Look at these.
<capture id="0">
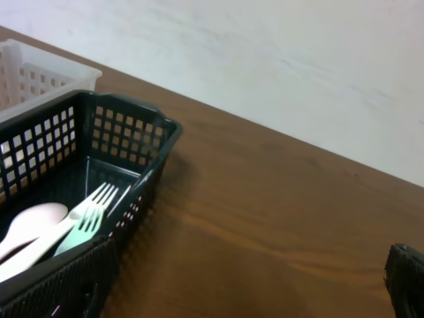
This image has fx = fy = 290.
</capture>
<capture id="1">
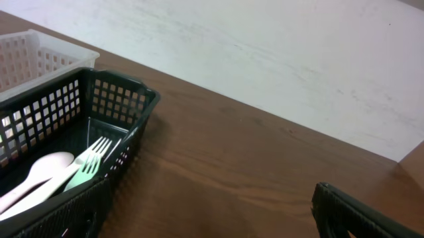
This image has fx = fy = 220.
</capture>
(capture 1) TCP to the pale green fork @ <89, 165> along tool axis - 148mm
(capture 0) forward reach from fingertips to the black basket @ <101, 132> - 238mm
